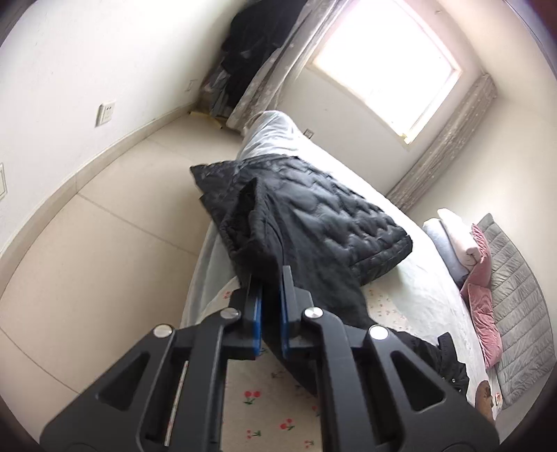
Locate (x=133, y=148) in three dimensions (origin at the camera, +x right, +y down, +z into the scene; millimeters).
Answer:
(-685, -361, 884)

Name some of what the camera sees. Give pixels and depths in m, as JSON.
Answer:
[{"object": "black quilted jacket", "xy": [334, 223], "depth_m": 0.320}, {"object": "floor", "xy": [104, 226], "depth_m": 0.563}]

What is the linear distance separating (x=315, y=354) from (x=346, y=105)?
2009 millimetres

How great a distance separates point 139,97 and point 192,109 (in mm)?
932

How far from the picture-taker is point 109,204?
2.045ft

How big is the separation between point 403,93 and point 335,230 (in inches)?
86.86

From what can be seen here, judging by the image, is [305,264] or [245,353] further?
[305,264]

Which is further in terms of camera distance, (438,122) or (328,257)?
(438,122)

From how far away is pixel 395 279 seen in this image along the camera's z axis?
0.49 meters

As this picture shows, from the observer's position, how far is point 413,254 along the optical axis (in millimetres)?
762

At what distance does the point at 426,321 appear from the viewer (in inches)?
17.33

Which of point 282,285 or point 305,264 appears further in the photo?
point 305,264

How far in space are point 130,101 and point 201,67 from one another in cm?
71.9

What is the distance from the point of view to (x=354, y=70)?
1.50m

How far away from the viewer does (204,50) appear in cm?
95.0

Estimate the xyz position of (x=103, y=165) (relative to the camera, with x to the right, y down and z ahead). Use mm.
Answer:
(-703, -230, 686)

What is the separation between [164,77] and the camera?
0.77 metres

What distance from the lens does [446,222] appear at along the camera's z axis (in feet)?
4.09
